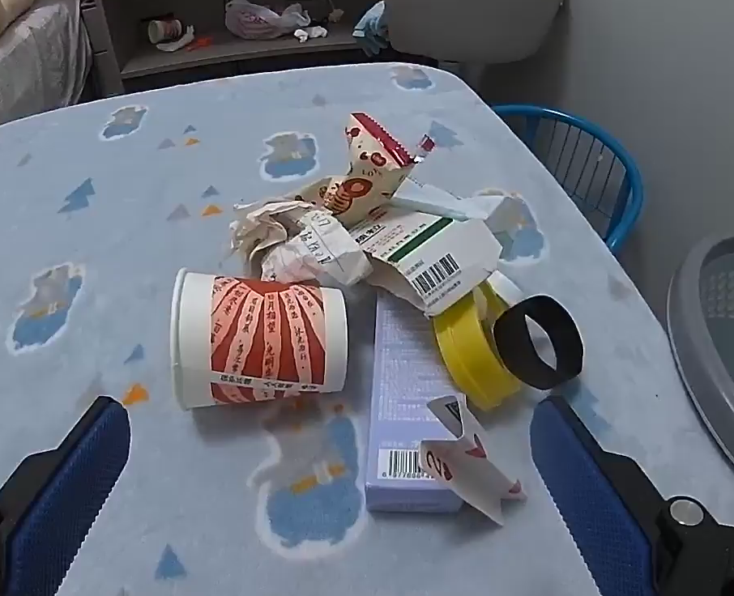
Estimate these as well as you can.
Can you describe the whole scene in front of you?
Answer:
A pile of mixed litter sits on a table covered with a light blue patterned cloth, including a paper cup on its side, crumpled paper, a torn white carton, a lilac box, a yellow ring and a black ring. The two blue-padded fingers of my gripper reach in from the lower corners. Behind the table are a blue chair and a low shelf with a few more items on it.
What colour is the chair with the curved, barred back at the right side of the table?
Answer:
Blue
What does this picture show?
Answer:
It shows a small heap of packaging, paper and other odds and ends on a cloth-covered table, with an open gripper in front of it.
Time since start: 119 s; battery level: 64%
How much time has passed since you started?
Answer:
It has been 119 seconds since I started.
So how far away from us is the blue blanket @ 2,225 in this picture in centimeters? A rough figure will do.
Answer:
About 36 cm.
